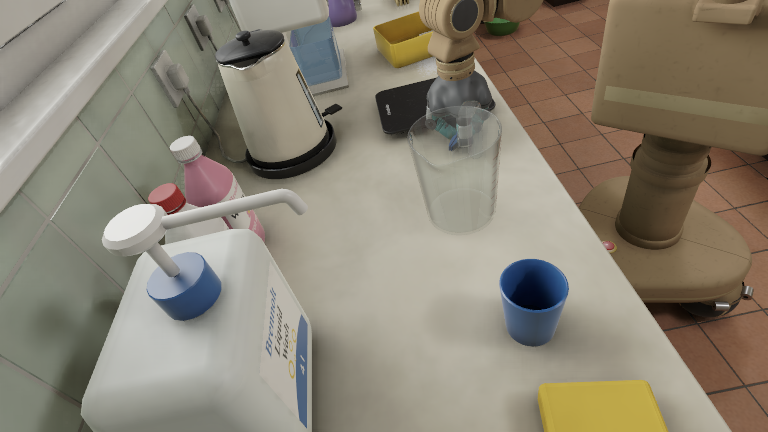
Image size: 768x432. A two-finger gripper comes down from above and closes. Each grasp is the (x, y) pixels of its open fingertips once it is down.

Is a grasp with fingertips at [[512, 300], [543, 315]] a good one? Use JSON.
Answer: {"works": false, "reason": "too_narrow"}

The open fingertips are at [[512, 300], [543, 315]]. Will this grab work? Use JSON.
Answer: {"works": false, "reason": "too_narrow"}

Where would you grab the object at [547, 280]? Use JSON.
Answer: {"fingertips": [[489, 295], [577, 307]]}

